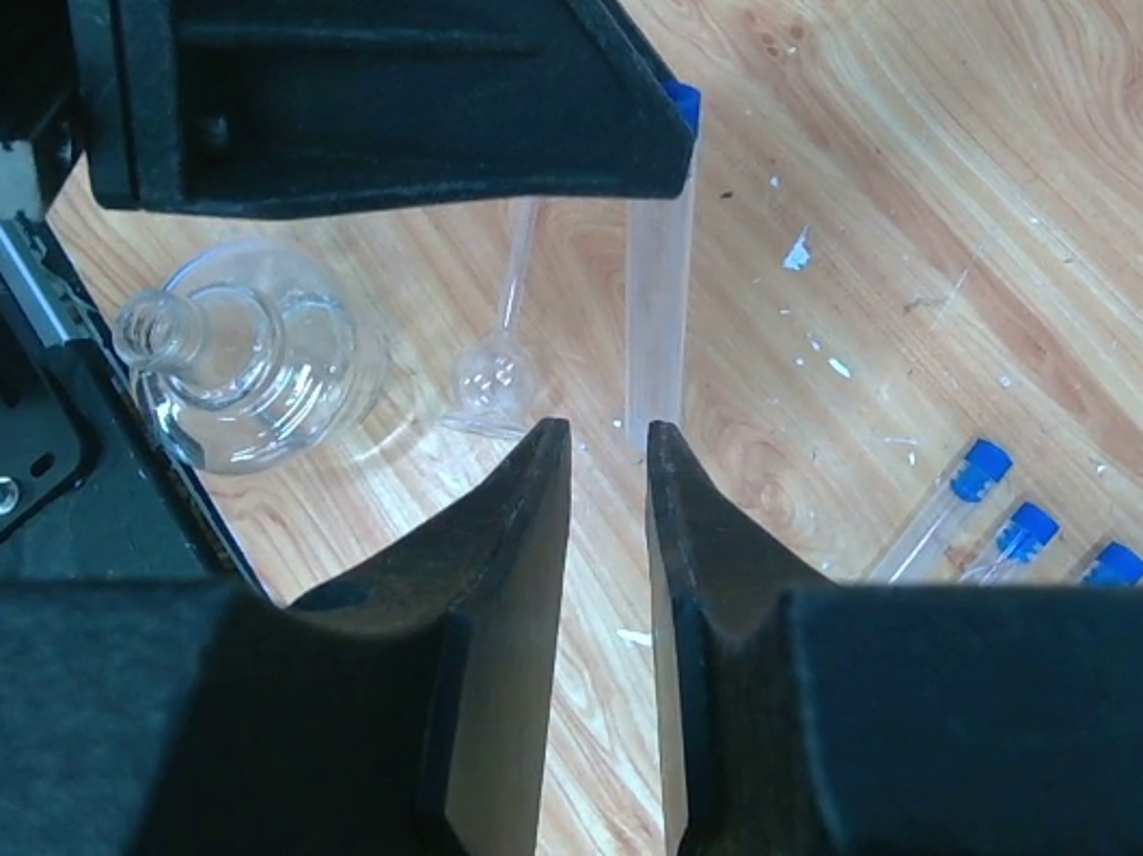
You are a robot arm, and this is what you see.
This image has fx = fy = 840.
Which way, right or left, should the blue-capped test tube @ (943, 516) be pushed, as seen from the camera, to bring it to the middle of the picture? Answer: Left.
A list of the two items meant to run from left to right was accidentally written right to left. Which item heads that mistaken list, the blue-capped test tube @ (943, 516) or the small flask @ (253, 361)? Answer: The blue-capped test tube.
